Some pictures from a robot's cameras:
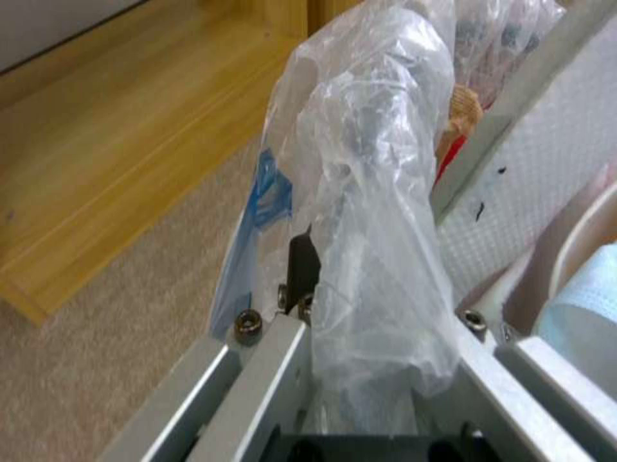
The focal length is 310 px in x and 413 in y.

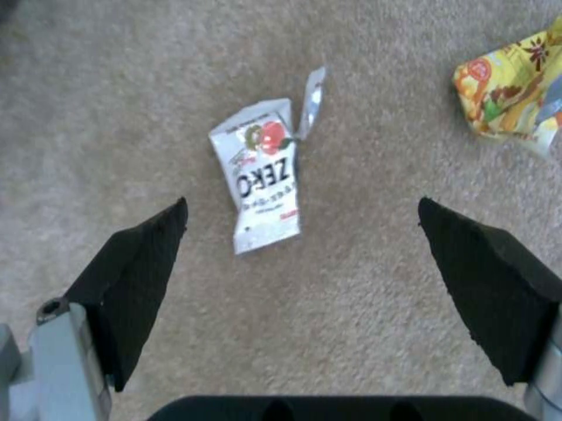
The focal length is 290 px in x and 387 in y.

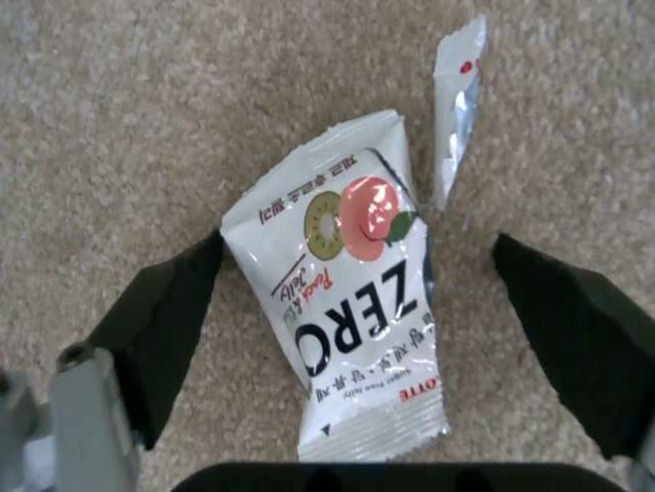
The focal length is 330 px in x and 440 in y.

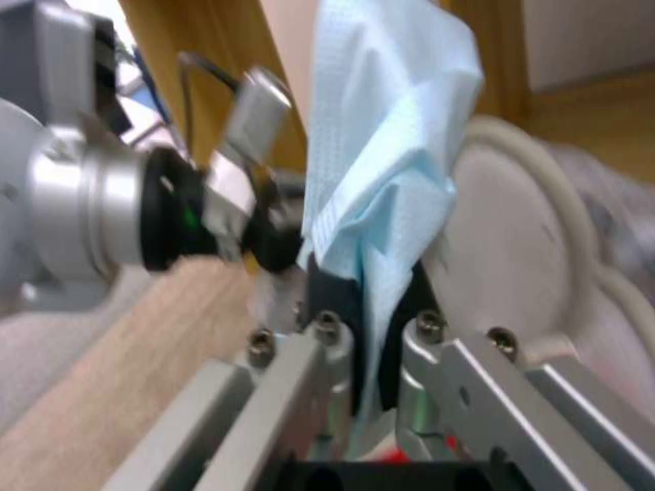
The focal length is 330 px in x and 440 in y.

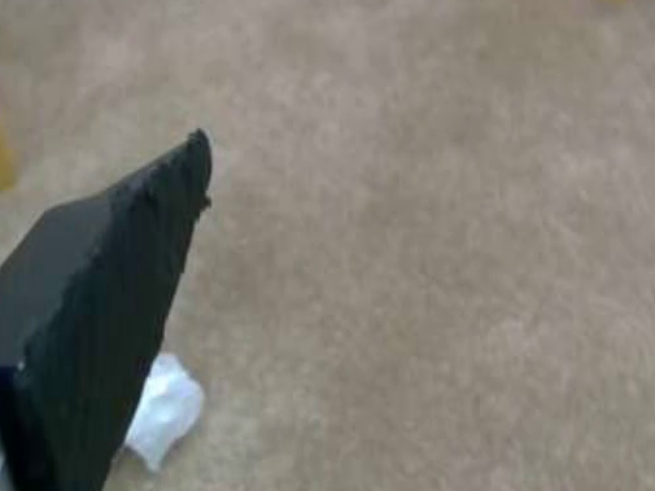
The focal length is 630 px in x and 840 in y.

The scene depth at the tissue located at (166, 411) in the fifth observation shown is four hundred seventy-two millimetres.
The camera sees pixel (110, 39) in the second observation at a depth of two hundred thirty-six millimetres.
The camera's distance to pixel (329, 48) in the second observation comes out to two hundred thirty-seven millimetres.
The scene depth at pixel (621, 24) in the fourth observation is seven hundred thirty-five millimetres.
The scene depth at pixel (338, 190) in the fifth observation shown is six hundred thirty-five millimetres.
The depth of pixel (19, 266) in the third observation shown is one hundred twenty-eight millimetres.
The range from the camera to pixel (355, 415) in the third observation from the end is one hundred nine millimetres.
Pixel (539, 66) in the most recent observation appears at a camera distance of seven hundred twenty-seven millimetres.
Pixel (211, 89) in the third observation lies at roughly one hundred twenty-four millimetres from the camera.
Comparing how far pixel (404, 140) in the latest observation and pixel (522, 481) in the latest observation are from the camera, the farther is pixel (404, 140) in the latest observation.
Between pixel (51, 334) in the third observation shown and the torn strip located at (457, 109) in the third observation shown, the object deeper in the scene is pixel (51, 334) in the third observation shown.
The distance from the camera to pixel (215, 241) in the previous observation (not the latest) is two hundred nine millimetres.
